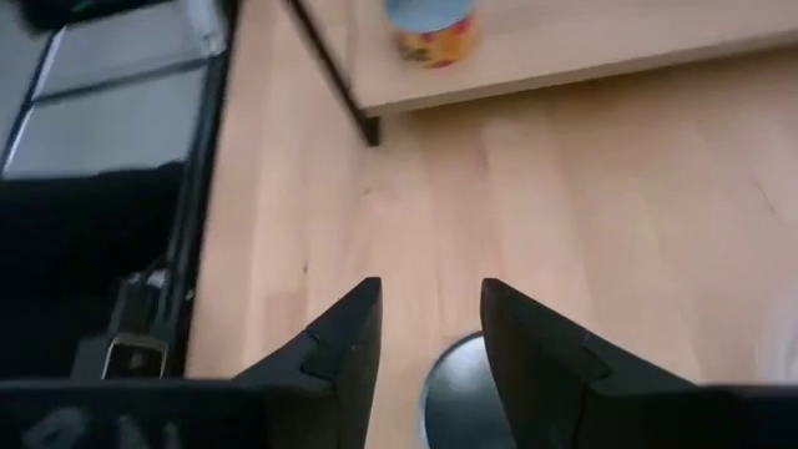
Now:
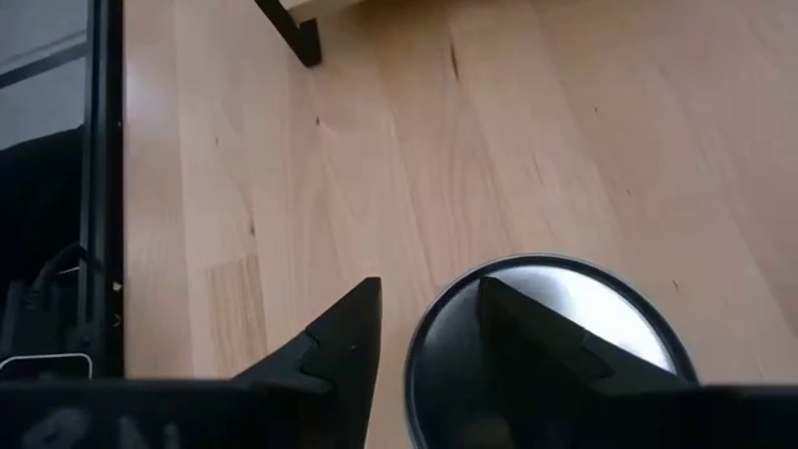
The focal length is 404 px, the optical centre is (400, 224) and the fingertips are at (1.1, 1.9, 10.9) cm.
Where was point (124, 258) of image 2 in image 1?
[198, 276]
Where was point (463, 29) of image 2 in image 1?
[492, 136]
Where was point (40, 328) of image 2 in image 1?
[135, 319]
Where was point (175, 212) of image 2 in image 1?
[246, 245]
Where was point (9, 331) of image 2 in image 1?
[117, 316]
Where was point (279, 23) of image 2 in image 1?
[353, 118]
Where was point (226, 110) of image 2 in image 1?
[298, 171]
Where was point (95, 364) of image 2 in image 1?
[165, 357]
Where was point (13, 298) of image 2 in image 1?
[122, 291]
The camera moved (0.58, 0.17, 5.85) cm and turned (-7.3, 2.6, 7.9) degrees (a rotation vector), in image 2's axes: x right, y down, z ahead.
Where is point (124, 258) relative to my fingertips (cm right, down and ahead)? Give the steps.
Match in image 1: (198, 276)
Lens distortion: small
With the camera's turn undone = (198, 276) rotated by (7.3, -2.6, -7.9) degrees = (183, 254)
Shift in x = 183 - 124 = 59 px
Pixels from centre = 183 - 400 = -217 px
Depth = (focal length * move right - pixels from centre * move ahead) / shift = (404 * 0.58 - (-217) * 5.85) / 59 = (234.32 - (-1269.45)) / 59 = 1503.77 / 59 = 25.5 cm
Right of the camera ≈ -17.7 cm
Down from the camera ≈ 2.2 cm
Offset = (right, down, depth) - fingertips = (-17.7, 2.2, 25.5) - (1.1, 1.9, 10.9) = (-18.8, 0.3, 14.6) cm
Would the fingertips close on that exact spot? no
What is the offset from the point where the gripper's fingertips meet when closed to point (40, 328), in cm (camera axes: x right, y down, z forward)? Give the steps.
Match in image 1: (135, 319)
Lens distortion: small
With the camera's turn undone = (135, 319) rotated by (7.3, -2.6, -7.9) degrees = (128, 305)
Shift in x = 128 - 40 = 88 px
Pixels from centre = 128 - 400 = -272 px
Depth = (focal length * move right - pixels from centre * move ahead) / shift = (404 * 0.58 - (-272) * 5.85) / 88 = (234.32 - (-1591.2)) / 88 = 1825.52 / 88 = 20.7 cm
Right of the camera ≈ -18.7 cm
Down from the camera ≈ 5.4 cm
Offset = (right, down, depth) - fingertips = (-18.7, 5.4, 20.7) - (1.1, 1.9, 10.9) = (-19.8, 3.5, 9.8) cm
Would the fingertips close on that exact spot? no
